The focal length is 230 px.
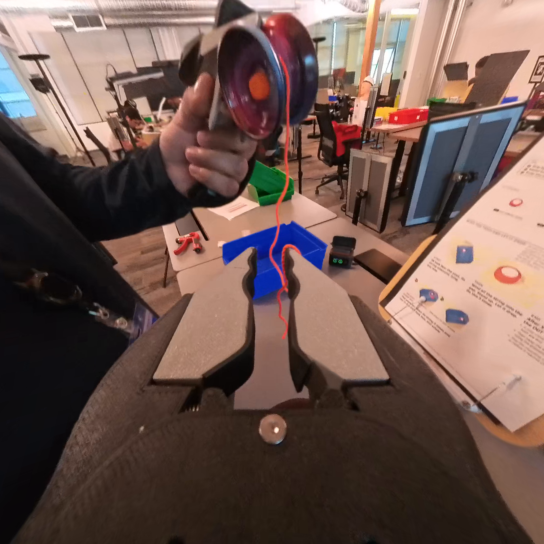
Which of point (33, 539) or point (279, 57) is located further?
point (279, 57)

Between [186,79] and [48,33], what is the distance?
7.689 meters

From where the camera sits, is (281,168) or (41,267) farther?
(281,168)

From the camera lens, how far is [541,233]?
0.371m

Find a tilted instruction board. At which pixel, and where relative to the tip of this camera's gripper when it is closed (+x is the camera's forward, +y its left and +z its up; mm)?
(471, 294), offset (273, -372, -56)

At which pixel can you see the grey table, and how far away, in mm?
(309, 212), 1125 mm

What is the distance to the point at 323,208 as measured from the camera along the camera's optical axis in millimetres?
1136

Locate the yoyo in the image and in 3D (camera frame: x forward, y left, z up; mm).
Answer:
(255, 85), at (139, 10, 113)

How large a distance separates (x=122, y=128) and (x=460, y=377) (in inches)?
171.28

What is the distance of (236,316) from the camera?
8.4 cm

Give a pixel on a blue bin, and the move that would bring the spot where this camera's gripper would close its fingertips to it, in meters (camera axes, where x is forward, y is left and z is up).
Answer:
[306, 244], offset (0.665, -0.123, 0.084)

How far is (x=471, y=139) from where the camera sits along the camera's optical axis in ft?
2.052

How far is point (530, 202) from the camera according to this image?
393 mm

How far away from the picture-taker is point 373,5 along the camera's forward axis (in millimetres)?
4606

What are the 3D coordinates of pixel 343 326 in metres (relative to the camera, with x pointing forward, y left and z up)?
(0.080, -0.025, -0.019)

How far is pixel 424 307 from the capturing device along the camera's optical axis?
49.2cm

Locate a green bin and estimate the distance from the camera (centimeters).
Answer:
(271, 182), 118.6 centimeters

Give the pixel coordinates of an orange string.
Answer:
[287,147]

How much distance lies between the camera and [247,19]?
0.426ft

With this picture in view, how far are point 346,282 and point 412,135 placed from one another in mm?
2416

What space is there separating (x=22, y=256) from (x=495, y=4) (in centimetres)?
818.0

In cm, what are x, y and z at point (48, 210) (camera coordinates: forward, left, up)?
(23.3, 22.9, 6.3)

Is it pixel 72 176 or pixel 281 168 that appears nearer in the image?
pixel 72 176
